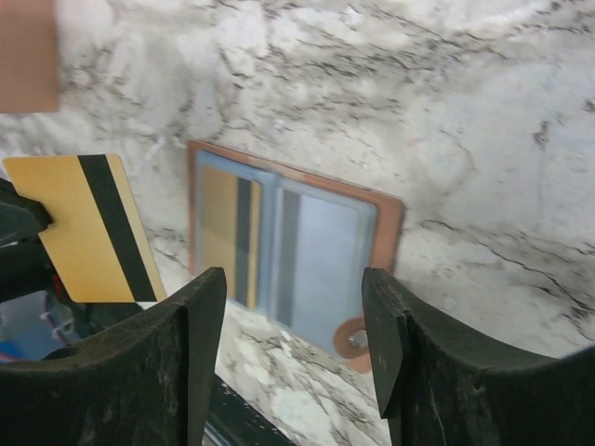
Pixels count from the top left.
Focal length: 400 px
What's the camera depth reading for the pale blue card @ (x=325, y=251)?
Options: 17.5 inches | 9.0 inches | 4.6 inches | 34.3 inches
9.0 inches
How far does the camera sit from the gold card @ (x=218, y=223)?
Options: 11.2 inches | 3.3 inches | 6.0 inches | 1.8 inches
11.2 inches
How far is the gold card @ (x=218, y=223) to pixel (x=212, y=147)?
Options: 2.1 inches | 1.3 inches
2.1 inches
Quick one: depth of pixel (x=212, y=147)?
Options: 10.6 inches | 6.7 inches
10.6 inches
